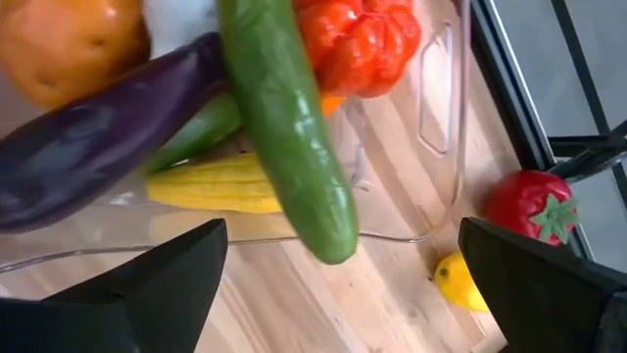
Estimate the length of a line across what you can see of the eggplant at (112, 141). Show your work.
True size ≈ 3.9 cm
Edges: (90, 97), (128, 172)
Apparent size = sqrt((128 - 90)^2 + (172 - 97)^2) = 84 px
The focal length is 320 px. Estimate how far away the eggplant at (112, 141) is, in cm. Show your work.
Depth = focal length * true size / apparent size = 320 * 3.9 / 84 = 14.9 cm
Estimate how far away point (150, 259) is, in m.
0.075
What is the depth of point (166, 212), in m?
0.233
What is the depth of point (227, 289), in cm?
25.0
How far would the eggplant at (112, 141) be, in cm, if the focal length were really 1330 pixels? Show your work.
Depth = focal length * true size / apparent size = 1330 * 3.9 / 84 = 61.8 cm
